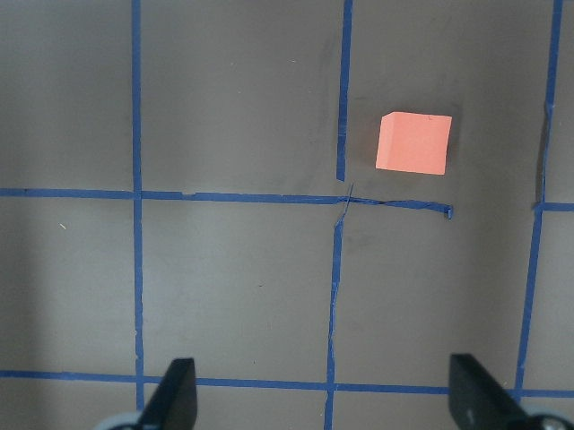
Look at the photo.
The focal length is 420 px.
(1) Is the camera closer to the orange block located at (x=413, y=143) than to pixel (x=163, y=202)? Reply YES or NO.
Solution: YES
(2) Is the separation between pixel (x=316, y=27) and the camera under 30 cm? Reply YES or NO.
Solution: NO
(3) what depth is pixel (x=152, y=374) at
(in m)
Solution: Estimated at 0.528 m.
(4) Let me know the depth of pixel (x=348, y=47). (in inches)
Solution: Estimated at 18.4 in.
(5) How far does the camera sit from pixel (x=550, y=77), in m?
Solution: Estimated at 0.466 m.
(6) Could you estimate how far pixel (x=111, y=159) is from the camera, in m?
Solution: Around 0.492 m.
